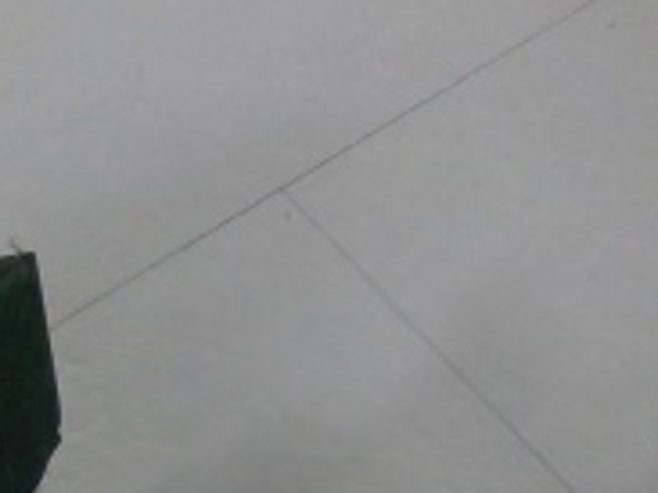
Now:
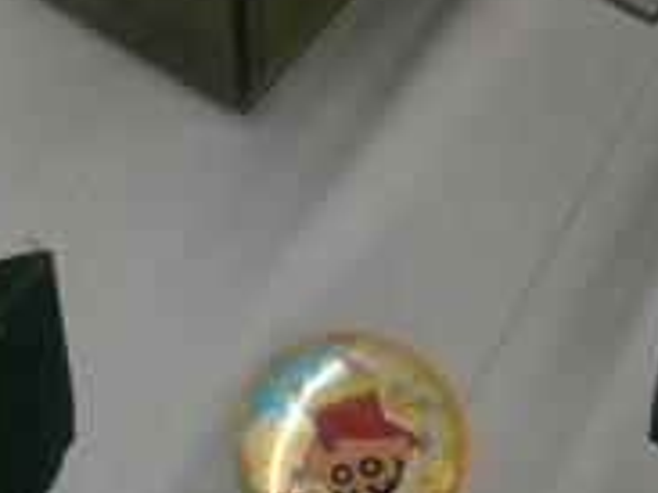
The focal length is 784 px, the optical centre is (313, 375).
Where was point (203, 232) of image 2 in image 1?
out of view
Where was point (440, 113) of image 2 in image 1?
out of view
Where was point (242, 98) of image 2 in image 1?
out of view
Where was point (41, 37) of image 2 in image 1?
out of view
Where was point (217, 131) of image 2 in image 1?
out of view
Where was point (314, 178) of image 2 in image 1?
out of view
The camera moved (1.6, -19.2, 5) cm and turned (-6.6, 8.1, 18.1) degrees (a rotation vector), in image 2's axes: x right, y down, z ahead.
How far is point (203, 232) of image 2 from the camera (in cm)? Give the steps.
Match in image 1: out of view, so can't triangulate
Depth ≈ 16.8 cm
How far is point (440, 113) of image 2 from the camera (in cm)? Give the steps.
Match in image 1: out of view, so can't triangulate
Depth ≈ 18.1 cm
